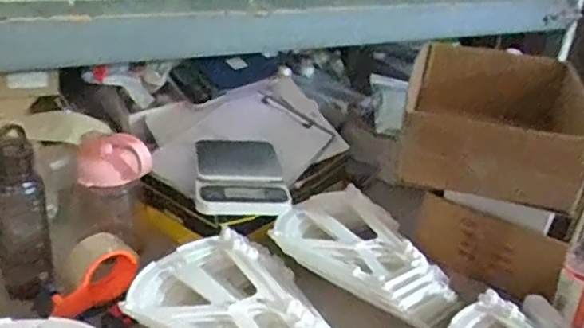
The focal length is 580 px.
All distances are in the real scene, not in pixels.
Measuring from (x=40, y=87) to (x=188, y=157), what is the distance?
337 millimetres

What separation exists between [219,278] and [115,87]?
0.466 m

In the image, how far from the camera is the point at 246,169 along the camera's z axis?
972 millimetres

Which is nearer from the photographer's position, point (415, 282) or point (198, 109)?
point (415, 282)

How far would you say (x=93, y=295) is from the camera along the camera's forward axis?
77.1cm

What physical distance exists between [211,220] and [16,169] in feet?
0.940

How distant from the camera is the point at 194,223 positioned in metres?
0.921

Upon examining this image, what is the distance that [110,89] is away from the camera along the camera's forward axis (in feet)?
3.667

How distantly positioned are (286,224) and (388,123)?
1.426ft

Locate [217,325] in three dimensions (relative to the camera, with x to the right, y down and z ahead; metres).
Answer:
(-0.092, 0.200, 0.714)

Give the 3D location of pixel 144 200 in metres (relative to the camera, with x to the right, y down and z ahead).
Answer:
(-0.241, 0.059, 0.943)

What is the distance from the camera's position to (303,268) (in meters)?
0.882

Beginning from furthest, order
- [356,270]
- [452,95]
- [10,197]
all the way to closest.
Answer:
[452,95] > [356,270] > [10,197]

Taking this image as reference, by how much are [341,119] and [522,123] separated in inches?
15.65

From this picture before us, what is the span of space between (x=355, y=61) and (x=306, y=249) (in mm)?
1288

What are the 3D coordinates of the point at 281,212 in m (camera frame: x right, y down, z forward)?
(-0.017, 0.076, 0.893)

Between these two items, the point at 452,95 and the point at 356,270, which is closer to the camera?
the point at 356,270

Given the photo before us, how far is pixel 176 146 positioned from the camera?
40.09 inches

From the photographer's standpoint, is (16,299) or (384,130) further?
(384,130)

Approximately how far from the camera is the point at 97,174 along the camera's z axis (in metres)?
0.843

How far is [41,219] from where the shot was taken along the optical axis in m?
0.761

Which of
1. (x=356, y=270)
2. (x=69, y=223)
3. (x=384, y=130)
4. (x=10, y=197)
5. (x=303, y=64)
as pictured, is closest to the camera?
(x=10, y=197)

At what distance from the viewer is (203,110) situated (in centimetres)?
111.1
